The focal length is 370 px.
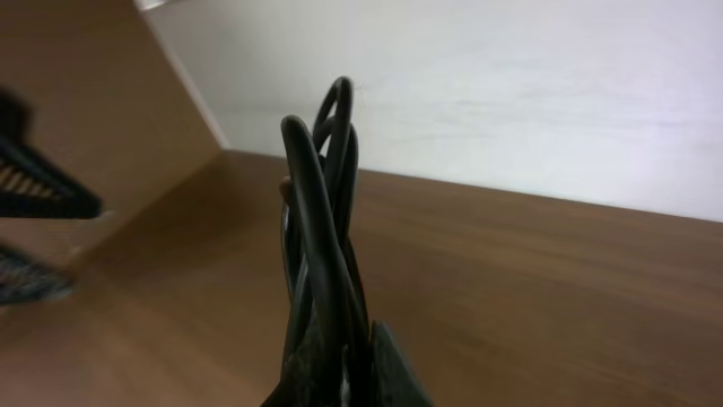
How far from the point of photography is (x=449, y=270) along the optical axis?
1.608 feet

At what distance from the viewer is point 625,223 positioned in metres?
0.472

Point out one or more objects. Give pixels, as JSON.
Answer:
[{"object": "cables", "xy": [322, 226]}]

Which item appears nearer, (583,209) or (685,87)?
(685,87)

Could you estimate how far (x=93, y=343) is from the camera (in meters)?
0.562

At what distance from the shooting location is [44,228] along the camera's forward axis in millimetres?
711

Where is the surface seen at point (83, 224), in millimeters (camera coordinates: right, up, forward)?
(-577, -45, 761)

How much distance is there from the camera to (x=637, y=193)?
18.53 inches

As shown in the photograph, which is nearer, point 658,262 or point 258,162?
point 658,262

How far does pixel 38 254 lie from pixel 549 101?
93.0 cm

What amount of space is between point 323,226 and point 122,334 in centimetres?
63.1

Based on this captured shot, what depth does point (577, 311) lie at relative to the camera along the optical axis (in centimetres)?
40.0

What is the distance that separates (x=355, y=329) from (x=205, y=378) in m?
0.471

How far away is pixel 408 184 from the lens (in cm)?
66.0

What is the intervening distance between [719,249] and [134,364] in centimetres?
74.6

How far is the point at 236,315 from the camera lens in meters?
0.527

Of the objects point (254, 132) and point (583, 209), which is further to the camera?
point (254, 132)

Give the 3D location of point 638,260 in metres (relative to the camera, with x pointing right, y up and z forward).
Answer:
(0.330, -0.068, 0.427)
